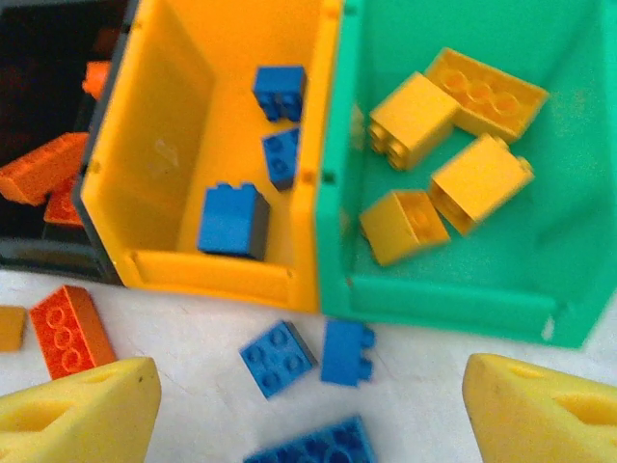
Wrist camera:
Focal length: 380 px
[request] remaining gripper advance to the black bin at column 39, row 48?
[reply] Something like 23.9 cm.
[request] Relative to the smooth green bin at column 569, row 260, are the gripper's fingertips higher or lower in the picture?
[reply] The gripper's fingertips are lower in the picture.
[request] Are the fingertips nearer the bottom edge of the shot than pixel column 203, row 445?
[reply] No.
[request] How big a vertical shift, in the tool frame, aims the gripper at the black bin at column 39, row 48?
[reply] The black bin at column 39, row 48 is 7.2 cm up.
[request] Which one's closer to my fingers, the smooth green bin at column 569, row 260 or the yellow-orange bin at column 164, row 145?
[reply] The smooth green bin sits closer.
